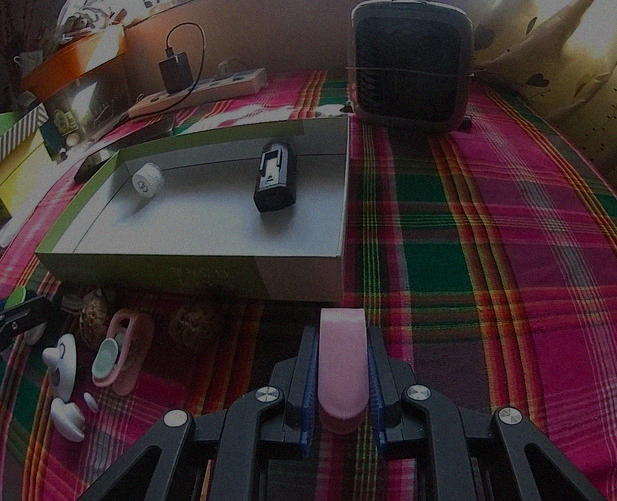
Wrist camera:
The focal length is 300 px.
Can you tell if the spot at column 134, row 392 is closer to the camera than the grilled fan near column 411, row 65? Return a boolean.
true
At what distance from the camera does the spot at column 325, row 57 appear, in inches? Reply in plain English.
The depth of the spot at column 325, row 57 is 19.0 inches.
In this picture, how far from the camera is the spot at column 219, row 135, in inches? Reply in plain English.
The distance between the camera and the spot at column 219, row 135 comes out to 9.6 inches.
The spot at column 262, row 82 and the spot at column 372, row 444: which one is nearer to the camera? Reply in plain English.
Of the two, the spot at column 262, row 82 and the spot at column 372, row 444, the one nearest the camera is the spot at column 372, row 444.
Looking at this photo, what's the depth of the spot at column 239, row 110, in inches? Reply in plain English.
The distance between the lens and the spot at column 239, row 110 is 14.2 inches.
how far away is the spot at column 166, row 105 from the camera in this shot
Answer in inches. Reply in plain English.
Looking through the camera, the spot at column 166, row 105 is about 17.0 inches away.
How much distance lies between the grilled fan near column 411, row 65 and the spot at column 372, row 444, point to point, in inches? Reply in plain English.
The segment joining the grilled fan near column 411, row 65 and the spot at column 372, row 444 has a length of 11.0 inches.
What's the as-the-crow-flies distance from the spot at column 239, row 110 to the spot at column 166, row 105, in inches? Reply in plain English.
The segment joining the spot at column 239, row 110 and the spot at column 166, row 105 has a length of 7.0 inches.
